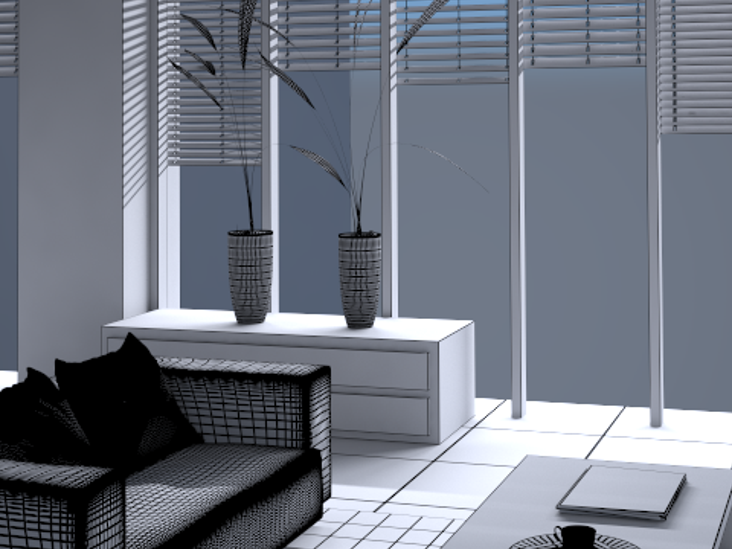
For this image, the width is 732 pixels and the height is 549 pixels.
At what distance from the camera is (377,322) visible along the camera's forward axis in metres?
6.53

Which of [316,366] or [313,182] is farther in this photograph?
[313,182]

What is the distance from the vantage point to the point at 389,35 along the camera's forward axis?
21.3 ft

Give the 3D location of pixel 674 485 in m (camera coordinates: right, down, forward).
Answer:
(0.87, 0.59, 3.85)

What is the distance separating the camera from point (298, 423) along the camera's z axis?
15.8 ft

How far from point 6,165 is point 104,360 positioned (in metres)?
9.80

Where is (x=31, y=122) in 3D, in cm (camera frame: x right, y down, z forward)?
(-171, -78, 695)

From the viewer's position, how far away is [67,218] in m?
6.94

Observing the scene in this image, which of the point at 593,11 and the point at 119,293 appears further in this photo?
the point at 119,293

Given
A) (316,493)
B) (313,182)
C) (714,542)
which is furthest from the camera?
(313,182)

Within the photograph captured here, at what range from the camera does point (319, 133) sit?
62.3 feet

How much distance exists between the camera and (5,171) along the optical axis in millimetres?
13926

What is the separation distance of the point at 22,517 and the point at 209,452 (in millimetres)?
1308

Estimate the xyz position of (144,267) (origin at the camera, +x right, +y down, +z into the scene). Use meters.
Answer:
(-1.13, -0.05, 7.05)

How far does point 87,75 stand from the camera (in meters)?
6.80

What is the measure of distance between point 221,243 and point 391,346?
11.3 meters

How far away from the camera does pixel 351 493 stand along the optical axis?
535 cm

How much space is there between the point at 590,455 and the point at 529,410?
33.7 inches

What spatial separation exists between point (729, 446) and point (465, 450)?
1.14 metres

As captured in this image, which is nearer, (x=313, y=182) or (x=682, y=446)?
(x=682, y=446)

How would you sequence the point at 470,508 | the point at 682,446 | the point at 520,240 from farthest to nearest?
the point at 520,240 > the point at 682,446 > the point at 470,508

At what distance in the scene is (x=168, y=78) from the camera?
7.07 m

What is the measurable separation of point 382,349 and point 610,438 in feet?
3.57
